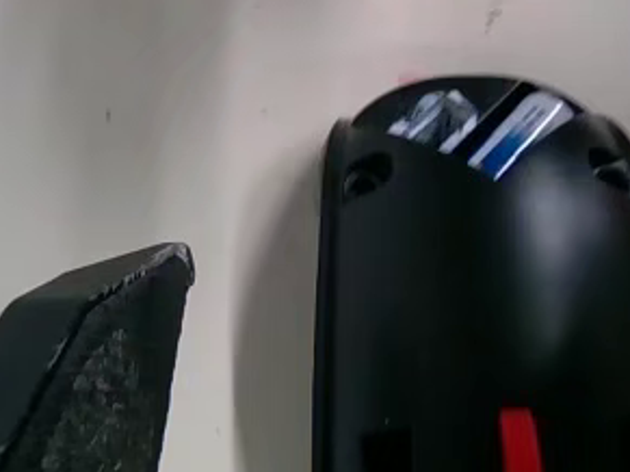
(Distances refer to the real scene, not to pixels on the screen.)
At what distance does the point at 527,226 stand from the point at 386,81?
0.066 metres

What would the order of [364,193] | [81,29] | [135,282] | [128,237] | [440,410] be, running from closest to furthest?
1. [135,282]
2. [440,410]
3. [364,193]
4. [128,237]
5. [81,29]

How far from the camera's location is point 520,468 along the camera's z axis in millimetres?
117

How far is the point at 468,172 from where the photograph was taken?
14.5 cm

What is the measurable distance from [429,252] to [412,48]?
0.075 m

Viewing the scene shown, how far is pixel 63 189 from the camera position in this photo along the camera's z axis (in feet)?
0.603

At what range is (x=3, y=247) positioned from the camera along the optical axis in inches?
6.99

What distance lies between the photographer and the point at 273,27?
0.204 m

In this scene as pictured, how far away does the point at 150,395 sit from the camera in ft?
0.288

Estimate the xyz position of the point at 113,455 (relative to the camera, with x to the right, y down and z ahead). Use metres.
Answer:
(-0.017, 0.019, 0.077)

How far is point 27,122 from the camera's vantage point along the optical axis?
0.639 ft

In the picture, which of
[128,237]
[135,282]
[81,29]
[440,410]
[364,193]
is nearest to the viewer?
[135,282]

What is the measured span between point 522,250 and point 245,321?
0.183 feet

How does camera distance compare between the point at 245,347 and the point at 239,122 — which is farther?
the point at 239,122

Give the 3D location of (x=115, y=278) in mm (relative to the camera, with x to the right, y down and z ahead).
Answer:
(-19, 4, 84)

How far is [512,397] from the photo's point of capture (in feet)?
0.403

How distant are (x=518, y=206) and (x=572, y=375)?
0.030 meters

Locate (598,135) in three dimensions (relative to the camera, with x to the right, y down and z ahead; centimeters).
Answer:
(5.2, -1.9, 15.2)

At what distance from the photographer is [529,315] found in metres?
0.129

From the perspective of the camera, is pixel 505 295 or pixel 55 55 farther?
pixel 55 55

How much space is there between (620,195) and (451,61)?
6.3 cm

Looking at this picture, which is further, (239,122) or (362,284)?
(239,122)

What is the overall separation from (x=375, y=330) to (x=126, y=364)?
5.9 centimetres
